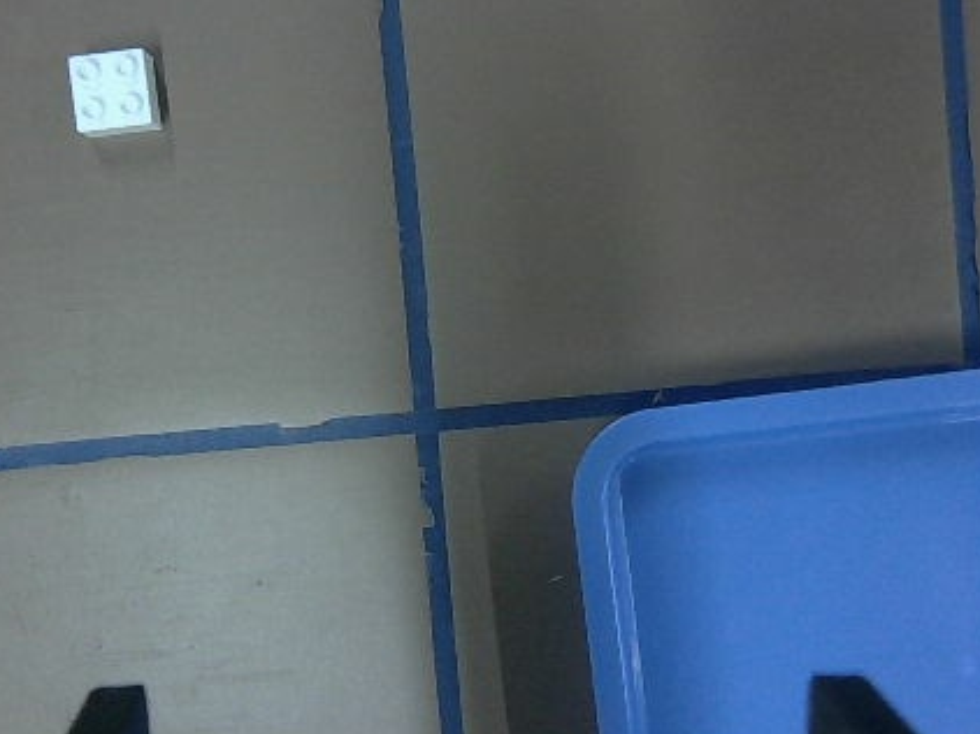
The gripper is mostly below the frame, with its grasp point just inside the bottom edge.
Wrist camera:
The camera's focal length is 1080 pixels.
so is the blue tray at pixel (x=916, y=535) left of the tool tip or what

No.

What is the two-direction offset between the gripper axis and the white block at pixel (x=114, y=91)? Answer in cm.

Left by 12.8 centimeters, up by 11.8 centimeters.

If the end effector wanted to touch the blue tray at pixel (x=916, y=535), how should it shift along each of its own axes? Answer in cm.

Right by 21.6 centimeters, down by 7.2 centimeters, forward by 30.4 centimeters.

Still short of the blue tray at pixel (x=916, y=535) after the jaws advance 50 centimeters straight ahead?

No.

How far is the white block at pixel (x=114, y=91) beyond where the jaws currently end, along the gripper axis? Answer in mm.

303 millimeters.

